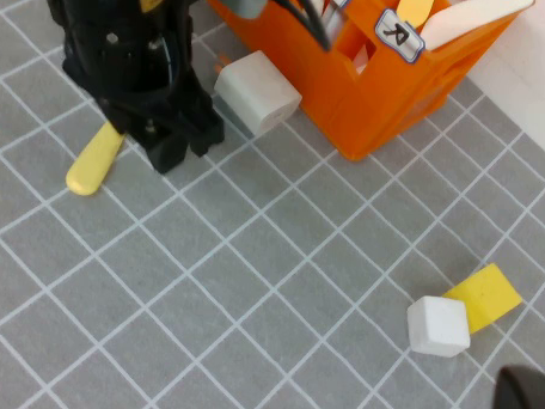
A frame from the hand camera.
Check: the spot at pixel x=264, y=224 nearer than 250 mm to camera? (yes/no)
no

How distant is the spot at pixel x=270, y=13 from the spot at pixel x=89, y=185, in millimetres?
201 mm

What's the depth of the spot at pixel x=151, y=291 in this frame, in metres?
0.467 m

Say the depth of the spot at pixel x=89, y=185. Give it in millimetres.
482 mm

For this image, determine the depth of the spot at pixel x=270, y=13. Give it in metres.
0.569 m

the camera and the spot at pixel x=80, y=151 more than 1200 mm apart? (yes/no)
no

